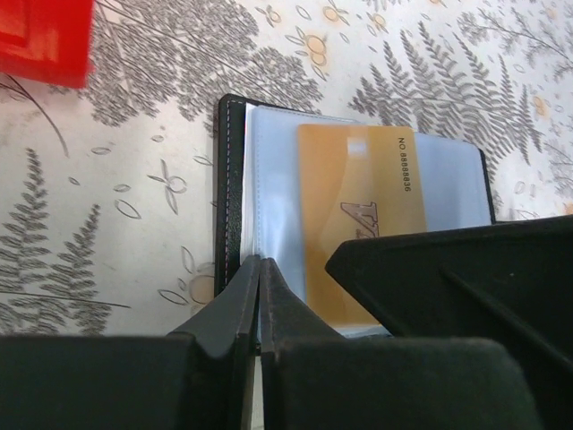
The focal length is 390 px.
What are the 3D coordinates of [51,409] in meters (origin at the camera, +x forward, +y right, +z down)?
(0.029, -0.018, 0.015)

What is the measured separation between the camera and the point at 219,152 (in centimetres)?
15.5

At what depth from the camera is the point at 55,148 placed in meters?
0.129

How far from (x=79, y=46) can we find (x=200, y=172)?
0.061 metres

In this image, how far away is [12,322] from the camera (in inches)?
4.47

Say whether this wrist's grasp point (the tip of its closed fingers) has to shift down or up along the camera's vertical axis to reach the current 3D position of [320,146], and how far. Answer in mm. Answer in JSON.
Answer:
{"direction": "up", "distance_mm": 49}

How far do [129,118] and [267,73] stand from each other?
0.067 metres

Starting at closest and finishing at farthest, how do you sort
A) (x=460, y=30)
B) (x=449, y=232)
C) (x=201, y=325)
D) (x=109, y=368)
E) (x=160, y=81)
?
(x=109, y=368) → (x=201, y=325) → (x=449, y=232) → (x=160, y=81) → (x=460, y=30)

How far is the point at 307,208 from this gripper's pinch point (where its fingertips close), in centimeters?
3.1

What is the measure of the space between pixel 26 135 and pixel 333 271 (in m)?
0.114

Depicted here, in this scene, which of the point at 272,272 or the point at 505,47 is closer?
the point at 272,272

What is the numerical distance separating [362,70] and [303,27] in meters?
0.038

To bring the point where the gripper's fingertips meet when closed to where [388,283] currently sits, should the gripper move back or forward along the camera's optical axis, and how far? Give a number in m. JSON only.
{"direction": "back", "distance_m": 0.032}

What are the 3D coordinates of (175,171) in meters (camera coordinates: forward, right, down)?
(0.148, -0.043, -0.017)

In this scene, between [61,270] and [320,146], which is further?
[320,146]

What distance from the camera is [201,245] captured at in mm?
146

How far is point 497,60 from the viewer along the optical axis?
0.265 meters

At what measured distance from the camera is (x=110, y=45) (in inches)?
5.74

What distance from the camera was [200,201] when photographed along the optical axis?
150 millimetres

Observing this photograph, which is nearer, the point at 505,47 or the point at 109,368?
the point at 109,368

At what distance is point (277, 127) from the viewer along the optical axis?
162 mm

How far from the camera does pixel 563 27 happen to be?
0.317 metres

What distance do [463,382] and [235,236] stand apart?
4.79 inches

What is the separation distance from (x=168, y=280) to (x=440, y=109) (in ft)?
0.593

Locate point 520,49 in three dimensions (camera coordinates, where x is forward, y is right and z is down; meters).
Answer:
(0.281, 0.166, -0.117)

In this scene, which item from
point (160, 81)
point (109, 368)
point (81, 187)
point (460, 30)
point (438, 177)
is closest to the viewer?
point (109, 368)

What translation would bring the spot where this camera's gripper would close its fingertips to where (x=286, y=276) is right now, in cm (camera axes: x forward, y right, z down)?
(0.3, 1.0, 0.4)
